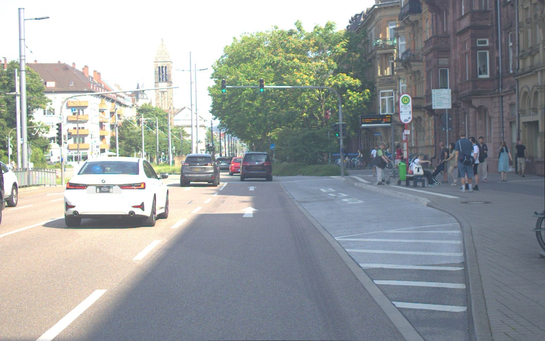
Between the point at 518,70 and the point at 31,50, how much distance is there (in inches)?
968

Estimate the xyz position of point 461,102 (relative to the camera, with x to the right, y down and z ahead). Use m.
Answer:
(9.92, -3.35, 50.63)

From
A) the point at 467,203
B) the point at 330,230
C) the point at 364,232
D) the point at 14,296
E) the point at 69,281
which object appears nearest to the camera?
the point at 14,296

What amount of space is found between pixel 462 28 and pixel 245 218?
42.3m

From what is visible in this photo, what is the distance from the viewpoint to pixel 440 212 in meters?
22.2

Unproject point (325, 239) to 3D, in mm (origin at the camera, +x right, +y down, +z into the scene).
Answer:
(938, 1243, 16674)

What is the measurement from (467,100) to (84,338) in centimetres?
5509

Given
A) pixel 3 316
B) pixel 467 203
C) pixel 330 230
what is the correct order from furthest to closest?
pixel 467 203 → pixel 330 230 → pixel 3 316

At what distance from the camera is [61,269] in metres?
12.5

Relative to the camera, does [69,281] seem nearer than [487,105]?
Yes

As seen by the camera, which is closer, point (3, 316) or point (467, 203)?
point (3, 316)

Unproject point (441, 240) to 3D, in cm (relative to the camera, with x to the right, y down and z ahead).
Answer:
(267, 114, 1522)

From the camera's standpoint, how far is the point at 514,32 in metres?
49.9

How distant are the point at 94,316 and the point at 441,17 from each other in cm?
6375

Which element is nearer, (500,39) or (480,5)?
(500,39)

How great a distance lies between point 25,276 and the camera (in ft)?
38.9

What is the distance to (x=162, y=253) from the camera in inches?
578

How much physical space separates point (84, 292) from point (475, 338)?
4.50 meters

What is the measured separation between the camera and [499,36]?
5177cm

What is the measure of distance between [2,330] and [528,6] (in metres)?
43.0

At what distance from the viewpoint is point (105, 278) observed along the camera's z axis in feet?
38.5

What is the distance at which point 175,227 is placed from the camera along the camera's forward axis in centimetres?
1953

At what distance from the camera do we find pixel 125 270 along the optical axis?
1250 centimetres
